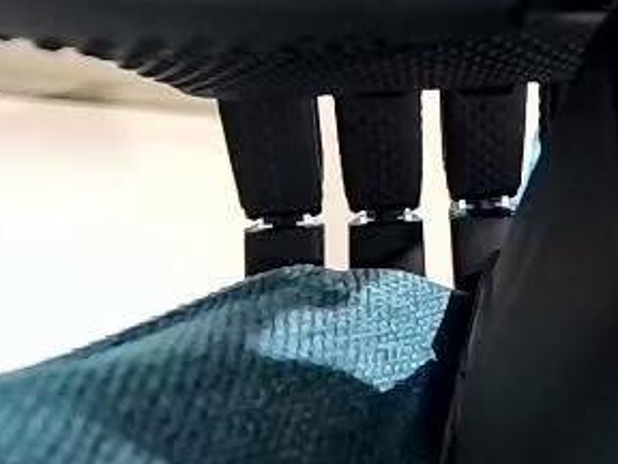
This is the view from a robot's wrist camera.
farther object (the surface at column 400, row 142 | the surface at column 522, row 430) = surface at column 400, row 142
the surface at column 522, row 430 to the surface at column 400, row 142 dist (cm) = 8.7
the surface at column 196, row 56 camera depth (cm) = 8.9
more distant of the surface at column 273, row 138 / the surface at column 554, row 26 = surface at column 273, row 138
